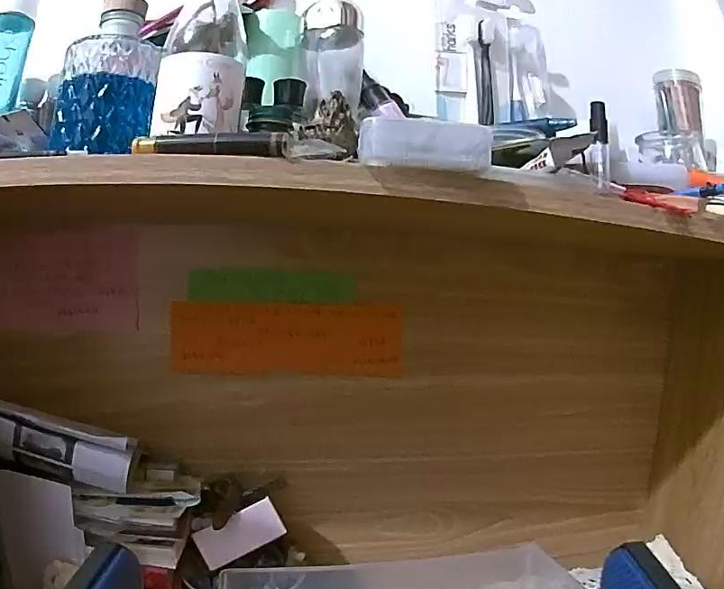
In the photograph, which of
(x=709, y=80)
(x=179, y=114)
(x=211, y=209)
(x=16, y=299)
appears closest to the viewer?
(x=179, y=114)

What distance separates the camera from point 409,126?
25.1 centimetres

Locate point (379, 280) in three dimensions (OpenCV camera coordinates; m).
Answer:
(0.015, -0.012, 0.491)

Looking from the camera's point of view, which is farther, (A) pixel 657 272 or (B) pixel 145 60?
(A) pixel 657 272

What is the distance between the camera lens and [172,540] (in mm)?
362

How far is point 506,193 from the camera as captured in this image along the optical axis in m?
0.282

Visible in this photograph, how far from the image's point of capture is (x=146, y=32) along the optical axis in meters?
0.394

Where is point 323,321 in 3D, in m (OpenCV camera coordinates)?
(-0.034, 0.023, 0.482)

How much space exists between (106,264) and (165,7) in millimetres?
255

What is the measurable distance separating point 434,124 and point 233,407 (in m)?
0.315

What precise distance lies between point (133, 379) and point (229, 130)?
0.845 feet

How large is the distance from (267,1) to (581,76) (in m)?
0.344

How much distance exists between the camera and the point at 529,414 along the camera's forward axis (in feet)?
1.728

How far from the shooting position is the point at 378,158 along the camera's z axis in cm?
25.5

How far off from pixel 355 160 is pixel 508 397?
13.20 inches

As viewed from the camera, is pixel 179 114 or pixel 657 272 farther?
pixel 657 272

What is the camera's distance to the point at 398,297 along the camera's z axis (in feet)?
1.623

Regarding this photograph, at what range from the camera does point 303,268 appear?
1.563ft

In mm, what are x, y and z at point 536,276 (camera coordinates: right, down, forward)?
(167, -21, 520)

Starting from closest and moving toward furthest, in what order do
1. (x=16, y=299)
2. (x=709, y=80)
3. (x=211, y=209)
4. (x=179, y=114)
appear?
(x=179, y=114) < (x=211, y=209) < (x=16, y=299) < (x=709, y=80)

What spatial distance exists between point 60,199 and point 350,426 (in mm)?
316

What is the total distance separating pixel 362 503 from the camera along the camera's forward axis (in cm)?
49.4
